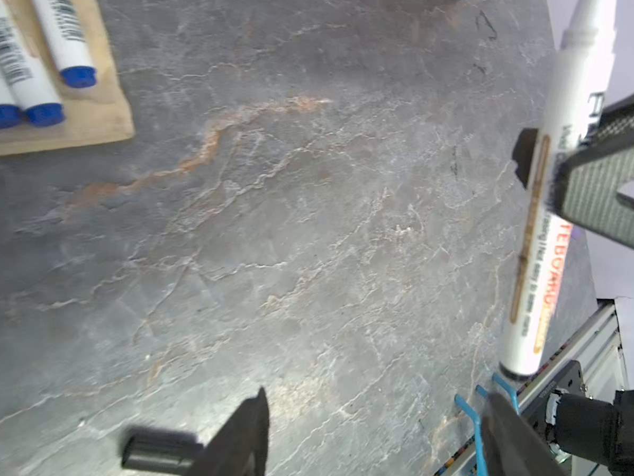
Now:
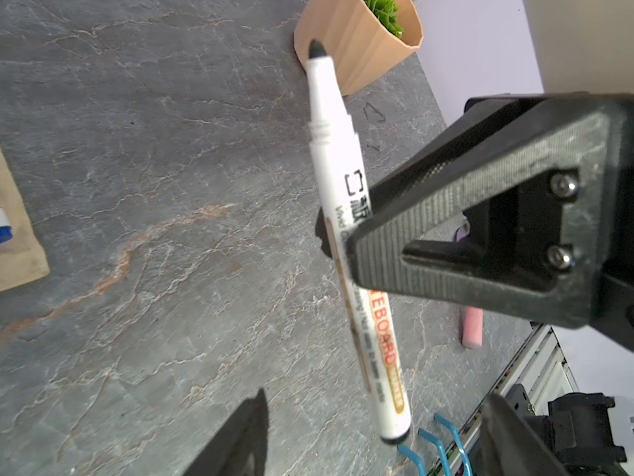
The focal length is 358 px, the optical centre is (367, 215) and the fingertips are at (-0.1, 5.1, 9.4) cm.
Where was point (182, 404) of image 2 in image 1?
[259, 311]
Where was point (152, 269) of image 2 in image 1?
[240, 157]
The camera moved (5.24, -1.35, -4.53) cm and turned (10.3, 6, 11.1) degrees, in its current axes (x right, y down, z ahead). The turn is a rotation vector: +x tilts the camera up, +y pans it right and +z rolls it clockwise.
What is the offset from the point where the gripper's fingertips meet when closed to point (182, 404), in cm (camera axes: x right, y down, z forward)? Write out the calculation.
Same point in image 1: (259, 311)
Lens distortion: small
Corrected for the turn = (259, 311) rotated by (-10.3, -6, -11.1) degrees = (237, 415)
Shift in x = 237 − 182 = 55 px
Pixels from centre = 237 − 367 = -130 px
Depth = (focal length × move right − pixels from centre × move ahead) / shift = (358 × 5.24 − (-130) × (-4.53)) / 55 = (1875.92 − 588.9) / 55 = 1287.02 / 55 = 23.4 cm
Right of the camera ≈ -12.0 cm
Down from the camera ≈ 11.6 cm
Offset = (right, down, depth) − fingertips = (-12.0, 11.6, 23.4) − (-0.1, 5.1, 9.4) = (-11.9, 6.5, 14.0) cm
Is that point where the fingertips would close? no
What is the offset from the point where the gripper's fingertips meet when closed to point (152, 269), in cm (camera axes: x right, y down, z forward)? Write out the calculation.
Same point in image 1: (240, 157)
Lens distortion: small
Corrected for the turn = (240, 157) rotated by (-10.3, -6, -11.1) degrees = (194, 251)
Shift in x = 194 − 152 = 42 px
Pixels from centre = 194 − 367 = -173 px
Depth = (focal length × move right − pixels from centre × move ahead) / shift = (358 × 5.24 − (-173) × (-4.53)) / 42 = (1875.92 − 783.69) / 42 = 1092.23 / 42 = 26.0 cm
Right of the camera ≈ -15.7 cm
Down from the camera ≈ 3.8 cm
Offset = (right, down, depth) − fingertips = (-15.7, 3.8, 26.0) − (-0.1, 5.1, 9.4) = (-15.6, -1.3, 16.6) cm
Is that point where the fingertips would close? no
